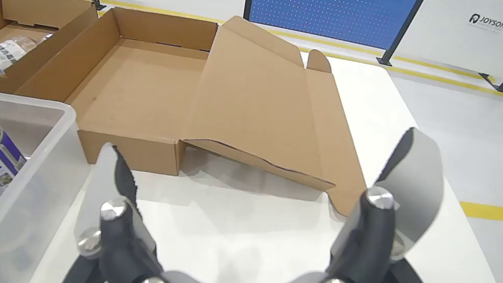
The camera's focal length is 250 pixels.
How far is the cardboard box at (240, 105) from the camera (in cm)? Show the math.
Actual size ≈ 48.5 cm
Endpoints: (45, 65), (348, 127)
Size in pixels = √((348 − 45)² + (127 − 65)²) = 309 px
Distance = focal length × actual size / size in pixels = 250 × 48.5 / 309 = 39.2 cm
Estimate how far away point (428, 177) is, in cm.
7.6
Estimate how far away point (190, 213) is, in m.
0.29
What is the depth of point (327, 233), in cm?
29.9
